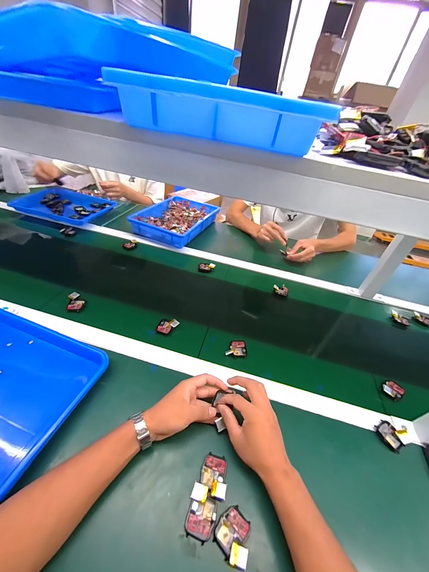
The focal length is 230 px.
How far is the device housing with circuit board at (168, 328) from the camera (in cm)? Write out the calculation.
Edges: (156, 326), (178, 326)
Actual size ≈ 5.4 cm
Size in the image = 178 - 156 = 22 px
Depth = focal length · actual size / size in the image = 230 · 5.4 / 22 = 56.5 cm
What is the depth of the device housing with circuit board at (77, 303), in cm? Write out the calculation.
Edges: (76, 292), (76, 312)
Actual size ≈ 5.2 cm
Size in the image = 312 - 292 = 20 px
Depth = focal length · actual size / size in the image = 230 · 5.2 / 20 = 59.8 cm
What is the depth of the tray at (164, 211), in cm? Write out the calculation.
Edges: (127, 220), (218, 208)
Actual size ≈ 39.9 cm
Size in the image = √((218 - 127)² + (220 - 208)²) = 92 px
Depth = focal length · actual size / size in the image = 230 · 39.9 / 92 = 99.8 cm
